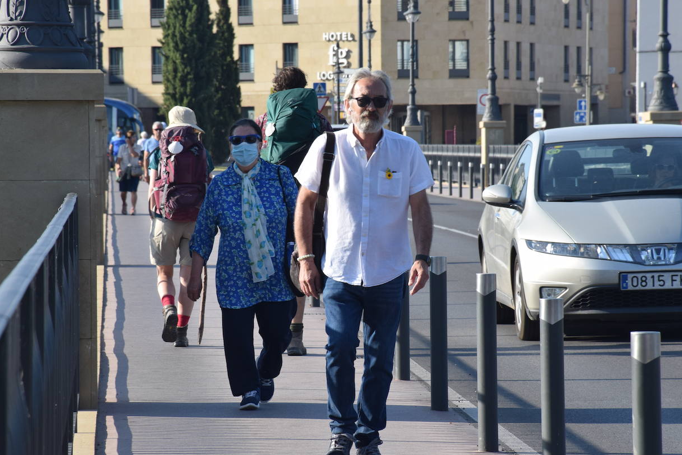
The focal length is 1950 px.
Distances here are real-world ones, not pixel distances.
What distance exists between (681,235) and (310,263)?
5.45 meters

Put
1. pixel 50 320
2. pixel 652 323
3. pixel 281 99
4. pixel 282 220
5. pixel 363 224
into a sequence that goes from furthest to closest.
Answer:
1. pixel 652 323
2. pixel 281 99
3. pixel 282 220
4. pixel 363 224
5. pixel 50 320

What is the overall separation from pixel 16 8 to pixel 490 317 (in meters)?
3.60

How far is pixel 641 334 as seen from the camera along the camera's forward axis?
6.60 metres

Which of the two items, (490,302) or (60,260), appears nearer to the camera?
(60,260)

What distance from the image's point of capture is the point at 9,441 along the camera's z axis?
13.8 feet

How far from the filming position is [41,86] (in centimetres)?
1017

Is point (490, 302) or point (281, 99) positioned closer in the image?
point (490, 302)

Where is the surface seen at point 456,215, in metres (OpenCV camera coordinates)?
(2.41, -0.24, 40.77)

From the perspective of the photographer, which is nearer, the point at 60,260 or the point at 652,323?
the point at 60,260

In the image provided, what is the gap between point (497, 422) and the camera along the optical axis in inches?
368

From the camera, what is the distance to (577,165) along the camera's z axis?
621 inches

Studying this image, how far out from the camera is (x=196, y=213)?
600 inches

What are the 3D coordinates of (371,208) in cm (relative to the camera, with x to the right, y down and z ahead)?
(14, -9, 877)

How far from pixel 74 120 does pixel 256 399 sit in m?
1.83

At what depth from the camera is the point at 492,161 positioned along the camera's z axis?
55565 millimetres

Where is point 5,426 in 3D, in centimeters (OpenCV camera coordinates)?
(-70, 42, 408)

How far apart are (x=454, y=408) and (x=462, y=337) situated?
16.2 feet

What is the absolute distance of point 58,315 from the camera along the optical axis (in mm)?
7383

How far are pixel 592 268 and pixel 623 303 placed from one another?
39 centimetres

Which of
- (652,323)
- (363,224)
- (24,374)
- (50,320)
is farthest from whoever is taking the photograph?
(652,323)

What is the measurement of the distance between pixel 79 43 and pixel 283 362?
2788 millimetres

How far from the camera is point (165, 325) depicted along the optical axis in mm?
14498
